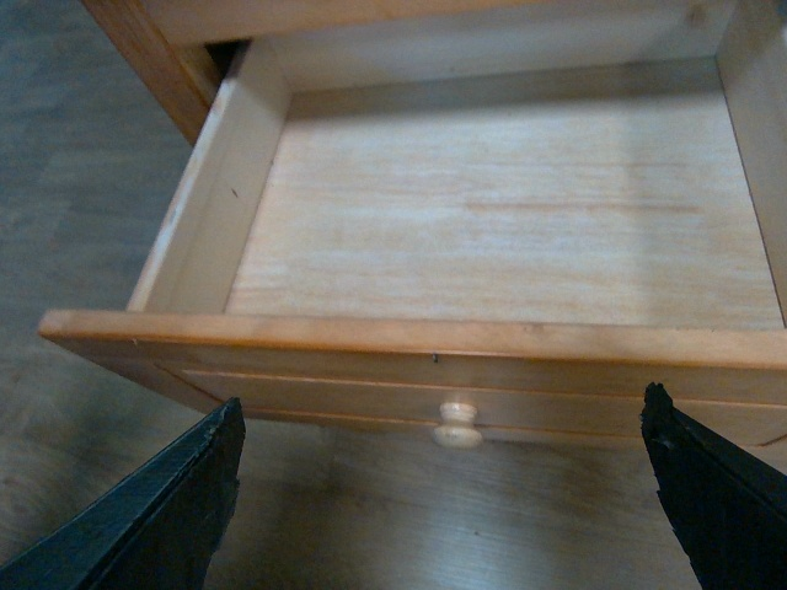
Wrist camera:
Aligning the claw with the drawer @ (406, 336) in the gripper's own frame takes 4 millimeters left and 34 millimeters down.
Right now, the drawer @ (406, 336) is 85 millimeters from the gripper tips.
